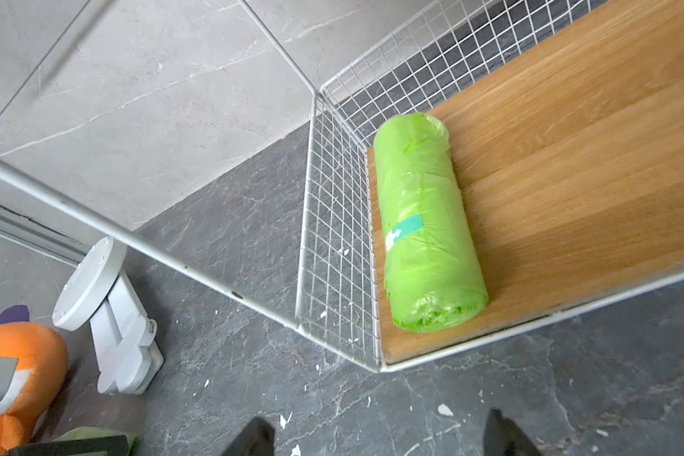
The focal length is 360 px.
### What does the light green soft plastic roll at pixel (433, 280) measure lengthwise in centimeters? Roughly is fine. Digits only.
13

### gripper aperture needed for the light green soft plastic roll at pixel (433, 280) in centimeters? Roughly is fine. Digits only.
5

